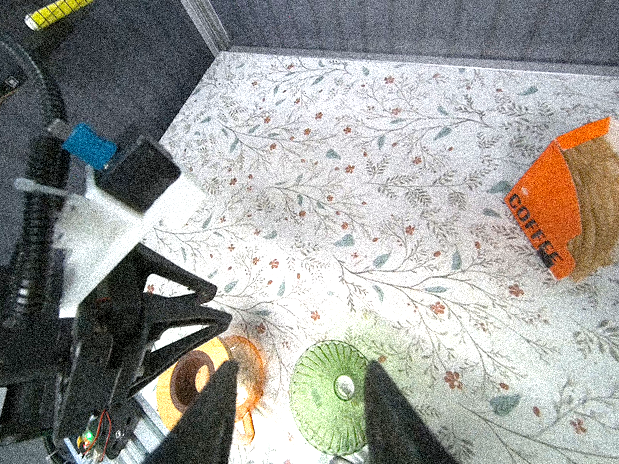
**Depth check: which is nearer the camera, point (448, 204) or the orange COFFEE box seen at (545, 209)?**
The orange COFFEE box seen at (545, 209)

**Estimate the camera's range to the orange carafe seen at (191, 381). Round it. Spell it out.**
Thirty-two centimetres

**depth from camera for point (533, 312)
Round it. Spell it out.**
Thirty-one centimetres

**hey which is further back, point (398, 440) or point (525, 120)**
Point (525, 120)

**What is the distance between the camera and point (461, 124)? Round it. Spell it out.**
Forty-two centimetres

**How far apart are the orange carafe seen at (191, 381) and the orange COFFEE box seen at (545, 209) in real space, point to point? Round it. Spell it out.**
Forty-five centimetres

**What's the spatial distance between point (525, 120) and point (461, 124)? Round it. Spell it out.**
Eight centimetres

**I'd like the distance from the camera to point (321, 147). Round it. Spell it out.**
Forty-nine centimetres

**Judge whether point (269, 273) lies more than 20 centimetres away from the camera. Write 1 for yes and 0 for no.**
1

